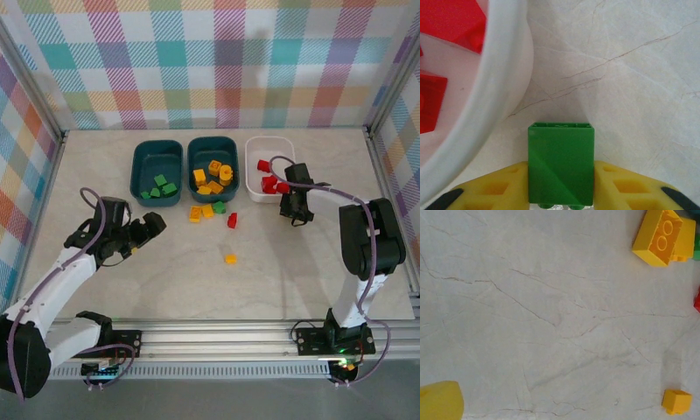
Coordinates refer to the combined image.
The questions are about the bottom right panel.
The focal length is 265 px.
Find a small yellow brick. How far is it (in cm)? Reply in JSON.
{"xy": [677, 401], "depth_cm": 28.3}
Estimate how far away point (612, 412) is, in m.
0.25
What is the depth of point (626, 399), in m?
0.26
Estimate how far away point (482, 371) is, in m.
0.18
